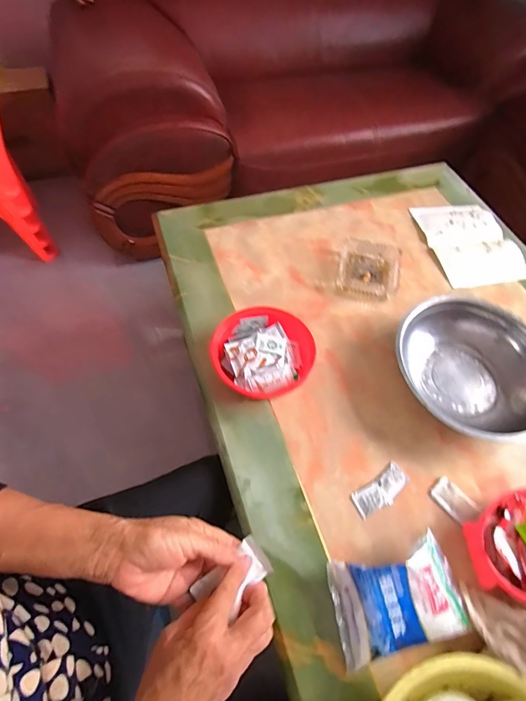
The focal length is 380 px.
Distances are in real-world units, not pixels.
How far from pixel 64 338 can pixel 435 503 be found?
4.399ft

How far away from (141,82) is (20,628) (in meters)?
1.266

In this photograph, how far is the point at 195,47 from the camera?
1316mm

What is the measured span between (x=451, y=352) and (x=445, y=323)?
0.056 m

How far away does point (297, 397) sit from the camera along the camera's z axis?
2.091 ft

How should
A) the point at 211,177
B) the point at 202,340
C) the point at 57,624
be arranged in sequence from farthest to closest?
the point at 211,177 → the point at 202,340 → the point at 57,624

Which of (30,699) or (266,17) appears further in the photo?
(266,17)

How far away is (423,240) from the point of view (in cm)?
84.2

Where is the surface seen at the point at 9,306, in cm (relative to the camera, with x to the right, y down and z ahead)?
(-93.0, -16.3, 137.7)

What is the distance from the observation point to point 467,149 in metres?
1.447

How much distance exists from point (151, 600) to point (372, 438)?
391mm

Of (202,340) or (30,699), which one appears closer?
(30,699)

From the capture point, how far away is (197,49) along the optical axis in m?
1.322

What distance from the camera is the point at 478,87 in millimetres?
1354

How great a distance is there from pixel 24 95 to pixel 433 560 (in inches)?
75.47

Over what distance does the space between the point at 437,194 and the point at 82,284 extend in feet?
3.979

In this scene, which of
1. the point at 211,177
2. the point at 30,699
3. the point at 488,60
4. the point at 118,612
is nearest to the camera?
the point at 30,699

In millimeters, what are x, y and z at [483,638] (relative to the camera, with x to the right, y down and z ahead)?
(264, 345, 450)

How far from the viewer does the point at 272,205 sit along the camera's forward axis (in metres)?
0.882

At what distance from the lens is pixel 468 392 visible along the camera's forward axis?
65.5 cm

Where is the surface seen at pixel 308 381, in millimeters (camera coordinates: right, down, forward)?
(80, 54, 657)

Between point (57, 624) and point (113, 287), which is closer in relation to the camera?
point (57, 624)

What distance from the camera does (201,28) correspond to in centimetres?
126.8
